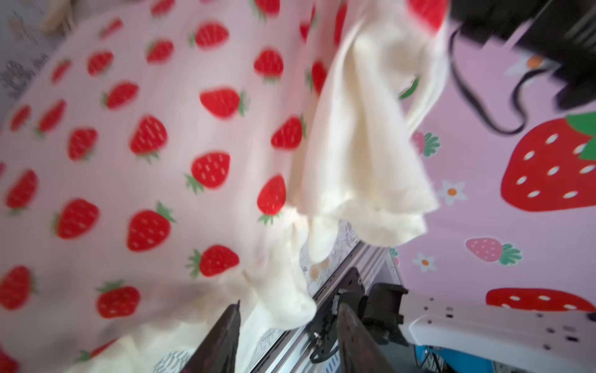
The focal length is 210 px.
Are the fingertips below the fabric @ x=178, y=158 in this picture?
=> Yes
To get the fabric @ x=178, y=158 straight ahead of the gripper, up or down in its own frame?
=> Up
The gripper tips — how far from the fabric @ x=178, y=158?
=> About 3.7 inches
